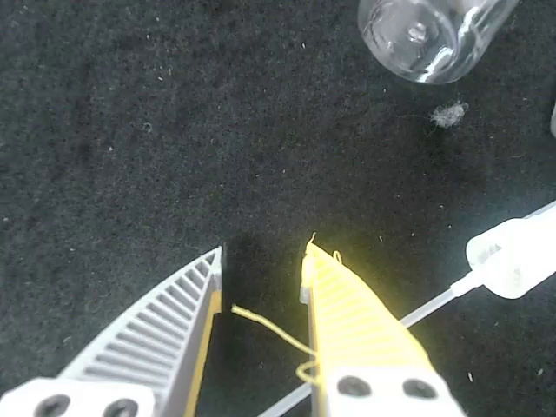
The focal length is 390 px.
camera-to-spot at pixel 398,213 distance: 14.7 cm
depth of the spot at pixel 83,32: 13.9 cm
the spot at pixel 117,204 camera depth: 13.4 cm
camera depth of the spot at pixel 289,219: 14.1 cm
viewer distance to the spot at pixel 454,353: 14.4 cm
real distance the spot at pixel 289,219 to the spot at pixel 117,204: 5.9 cm
the spot at pixel 112,16 distance from the spot at pixel 83,32: 1.2 cm
